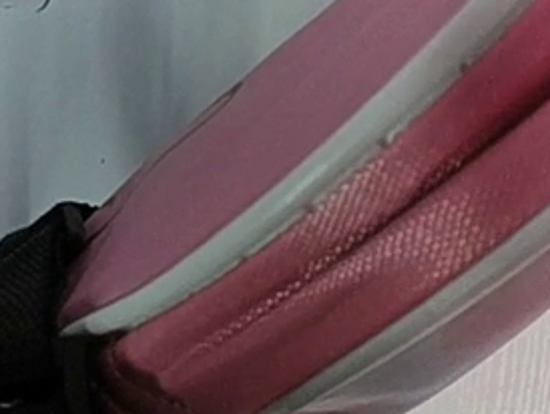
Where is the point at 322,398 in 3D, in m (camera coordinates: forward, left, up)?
(0.091, -0.007, -0.026)

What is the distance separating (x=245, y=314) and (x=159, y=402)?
0.017 meters

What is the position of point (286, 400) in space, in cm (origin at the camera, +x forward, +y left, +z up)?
(8.8, -0.2, -2.5)

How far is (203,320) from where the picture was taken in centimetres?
8.3

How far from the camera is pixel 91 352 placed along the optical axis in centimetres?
8.6

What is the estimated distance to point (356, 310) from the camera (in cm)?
8.2

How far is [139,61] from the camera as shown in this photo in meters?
0.466

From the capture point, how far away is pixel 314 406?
0.092 m

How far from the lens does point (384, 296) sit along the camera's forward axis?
82 mm

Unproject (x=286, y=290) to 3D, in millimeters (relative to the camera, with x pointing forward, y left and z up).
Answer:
(82, -1, -10)

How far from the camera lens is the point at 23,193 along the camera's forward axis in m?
0.636

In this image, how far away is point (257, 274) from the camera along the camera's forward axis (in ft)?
0.268

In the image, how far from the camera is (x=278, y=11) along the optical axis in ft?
1.172
